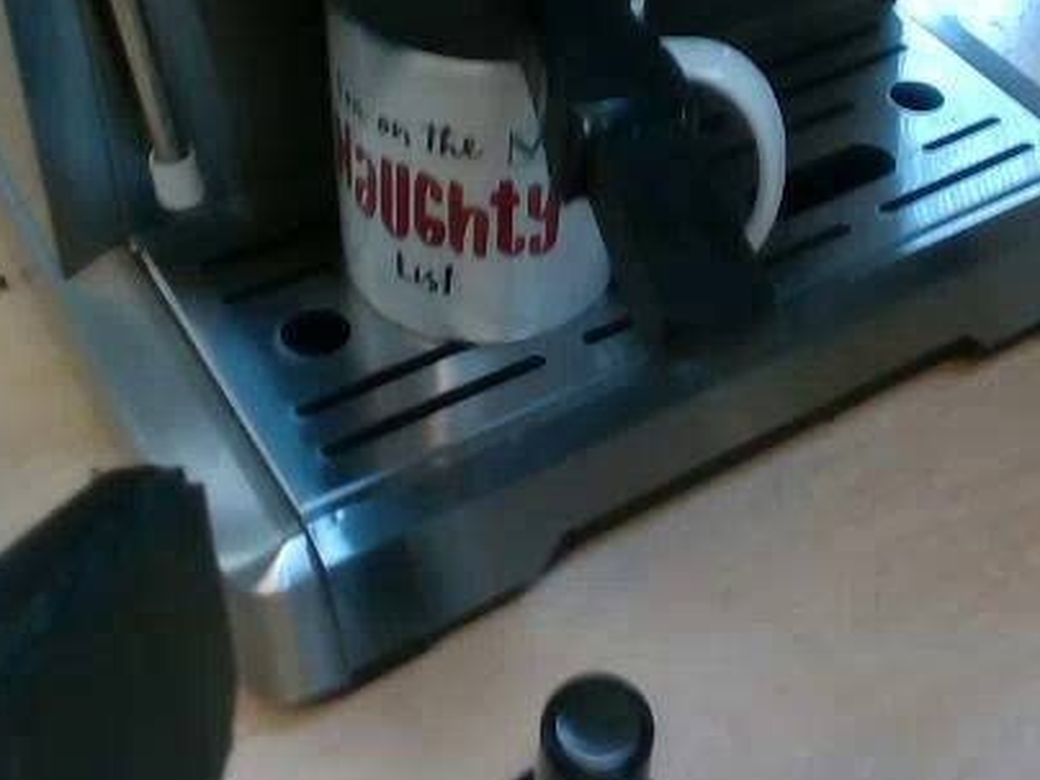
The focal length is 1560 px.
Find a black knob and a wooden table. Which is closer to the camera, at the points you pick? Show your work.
Black knob: at (595, 737), depth ≈ 32.9 cm
Wooden table: at (1015, 410), depth ≈ 50.1 cm
Compare the depths: 32.9 < 50.1
Closer: black knob
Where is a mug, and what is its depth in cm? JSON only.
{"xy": [449, 181], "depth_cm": 38.6}
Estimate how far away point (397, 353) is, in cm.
42.0
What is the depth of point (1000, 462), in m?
0.48
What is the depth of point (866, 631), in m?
0.43
